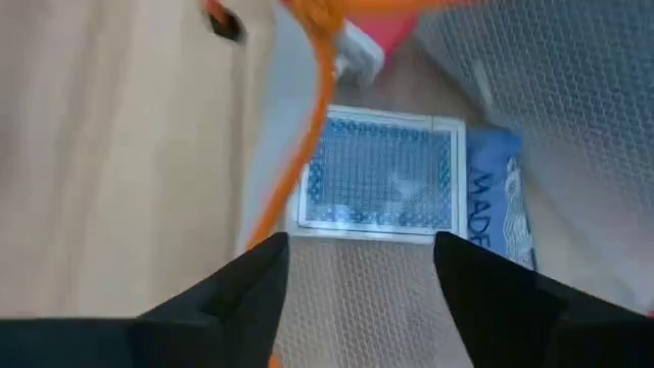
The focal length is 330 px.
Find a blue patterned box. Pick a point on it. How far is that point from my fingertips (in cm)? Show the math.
Where the fingertips would meet: pixel (359, 242), depth ≈ 10.9 cm
Blue patterned box: pixel (383, 184), depth ≈ 18.4 cm
Forward = object depth − fingertip depth = 18.4 − 10.9 = 7.5 cm
Right of the fingertips ≈ 2.1 cm
Down from the fingertips ≈ -1.9 cm
Total distance = √(forward² + right² + down²) = √(7.5² + 2.1² + (-1.9)²) = 8.0 cm
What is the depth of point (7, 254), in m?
0.151
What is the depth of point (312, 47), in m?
0.188
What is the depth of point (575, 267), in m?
0.196
